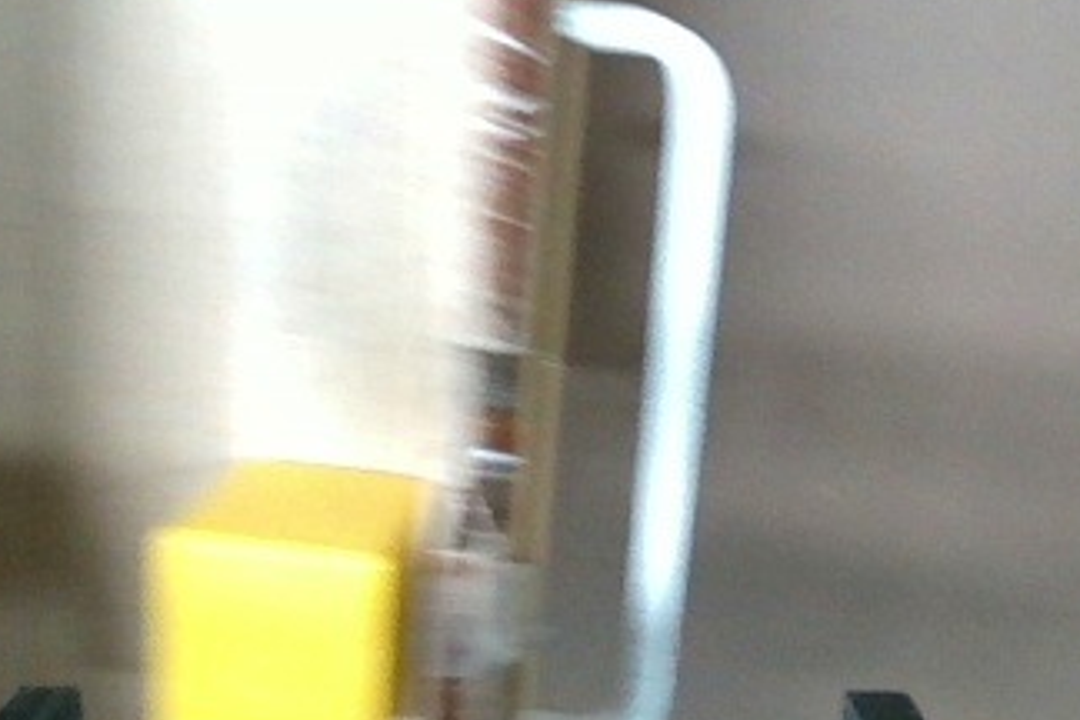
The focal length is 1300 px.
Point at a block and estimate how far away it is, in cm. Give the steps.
Location: (278, 615)
Opposite edges: (146, 595), (404, 624)
Apparent size = √((404 − 146)² + (624 − 595)²) = 260 px
Real size ≈ 5.6 cm
Depth = focal length × real size / apparent size = 1300 × 5.6 / 260 = 28.0 cm
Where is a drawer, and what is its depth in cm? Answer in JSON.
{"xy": [165, 108], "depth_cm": 29.7}
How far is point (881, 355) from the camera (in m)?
0.395
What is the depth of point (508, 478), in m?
0.261
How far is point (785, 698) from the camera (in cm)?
42.4
